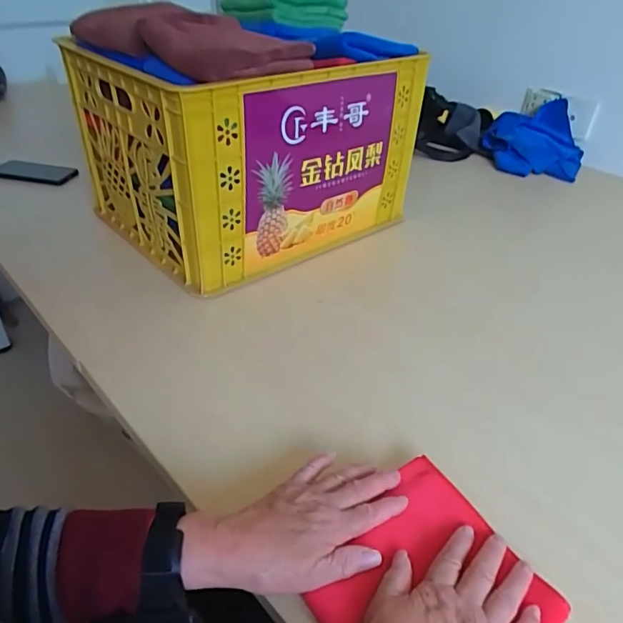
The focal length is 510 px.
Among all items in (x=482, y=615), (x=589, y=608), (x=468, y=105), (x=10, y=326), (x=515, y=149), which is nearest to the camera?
(x=482, y=615)

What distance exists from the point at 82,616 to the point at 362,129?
722 millimetres

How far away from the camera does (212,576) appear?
1.225ft

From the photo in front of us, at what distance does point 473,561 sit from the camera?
39.6 cm

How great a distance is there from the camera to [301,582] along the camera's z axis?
1.240 ft

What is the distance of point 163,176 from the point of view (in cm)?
70.6

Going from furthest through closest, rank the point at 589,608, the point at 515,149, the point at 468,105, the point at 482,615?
the point at 468,105 → the point at 515,149 → the point at 589,608 → the point at 482,615

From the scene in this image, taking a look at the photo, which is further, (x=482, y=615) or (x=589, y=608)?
(x=589, y=608)

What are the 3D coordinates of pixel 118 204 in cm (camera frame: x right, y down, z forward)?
(-33.6, -18.6, 89.3)

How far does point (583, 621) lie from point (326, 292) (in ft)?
1.676

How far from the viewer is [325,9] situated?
0.962m

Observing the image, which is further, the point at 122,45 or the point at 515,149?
the point at 515,149

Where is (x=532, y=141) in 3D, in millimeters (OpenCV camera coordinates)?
(557, -428, 1293)

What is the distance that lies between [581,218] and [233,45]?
0.852 meters

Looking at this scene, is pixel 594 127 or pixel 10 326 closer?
pixel 594 127

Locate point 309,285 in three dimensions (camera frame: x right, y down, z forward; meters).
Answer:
(-0.003, -0.041, 0.798)

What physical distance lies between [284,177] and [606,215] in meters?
0.788

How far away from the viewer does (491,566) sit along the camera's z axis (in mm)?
392

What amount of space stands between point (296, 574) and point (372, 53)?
29.25 inches

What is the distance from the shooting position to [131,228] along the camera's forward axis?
89.1cm

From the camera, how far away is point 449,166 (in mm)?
1337

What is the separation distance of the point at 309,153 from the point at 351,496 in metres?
0.502

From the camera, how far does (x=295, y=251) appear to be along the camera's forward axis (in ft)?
2.766
